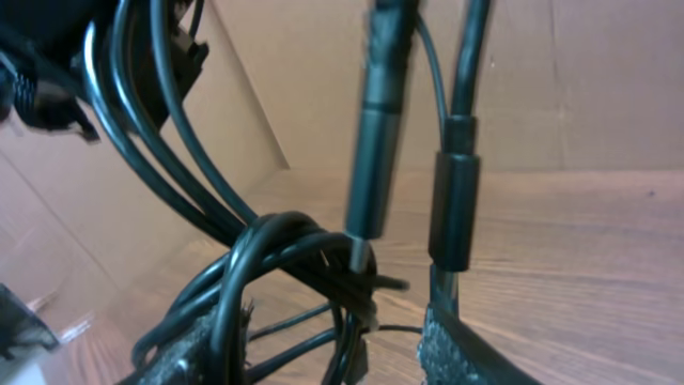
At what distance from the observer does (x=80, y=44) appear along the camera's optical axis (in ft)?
0.42

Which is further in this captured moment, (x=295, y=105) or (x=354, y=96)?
(x=295, y=105)

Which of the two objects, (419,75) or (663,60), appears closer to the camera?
(663,60)

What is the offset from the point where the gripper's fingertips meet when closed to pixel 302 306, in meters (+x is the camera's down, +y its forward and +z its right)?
(0.167, 0.511, -0.063)

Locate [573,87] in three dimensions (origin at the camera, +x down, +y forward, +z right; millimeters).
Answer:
(-173, 573, 390)

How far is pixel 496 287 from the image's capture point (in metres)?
0.49

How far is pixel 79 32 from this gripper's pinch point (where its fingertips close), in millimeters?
135

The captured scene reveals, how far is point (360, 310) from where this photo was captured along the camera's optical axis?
0.408ft

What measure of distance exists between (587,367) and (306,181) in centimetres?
82.1

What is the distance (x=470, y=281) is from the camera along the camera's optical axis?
1.695ft

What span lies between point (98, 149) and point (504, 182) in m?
0.94

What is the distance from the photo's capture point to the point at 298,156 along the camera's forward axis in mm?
1139

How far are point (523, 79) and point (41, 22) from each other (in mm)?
669

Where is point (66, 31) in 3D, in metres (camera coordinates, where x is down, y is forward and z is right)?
(-0.056, 0.121, -0.096)

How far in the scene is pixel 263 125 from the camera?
1.17 m

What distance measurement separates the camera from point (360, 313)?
0.12m

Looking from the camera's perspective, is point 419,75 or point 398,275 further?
point 419,75

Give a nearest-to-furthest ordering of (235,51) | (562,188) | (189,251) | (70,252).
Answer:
(562,188) < (70,252) < (189,251) < (235,51)

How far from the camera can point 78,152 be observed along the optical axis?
0.81 metres

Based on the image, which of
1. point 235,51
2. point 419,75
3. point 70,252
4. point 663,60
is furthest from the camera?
point 235,51

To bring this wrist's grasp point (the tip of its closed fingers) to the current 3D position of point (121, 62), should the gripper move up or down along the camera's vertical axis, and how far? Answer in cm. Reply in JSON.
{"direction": "up", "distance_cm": 7.7}

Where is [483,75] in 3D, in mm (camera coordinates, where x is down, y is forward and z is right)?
(-217, 650, 272)

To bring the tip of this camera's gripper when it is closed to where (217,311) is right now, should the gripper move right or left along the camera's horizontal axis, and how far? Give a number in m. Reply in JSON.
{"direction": "left", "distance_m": 0.029}

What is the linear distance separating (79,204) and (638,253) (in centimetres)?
107.9

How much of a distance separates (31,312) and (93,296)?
0.12 meters

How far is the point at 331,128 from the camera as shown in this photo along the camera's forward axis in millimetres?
971

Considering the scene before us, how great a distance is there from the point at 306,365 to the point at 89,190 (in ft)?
2.29
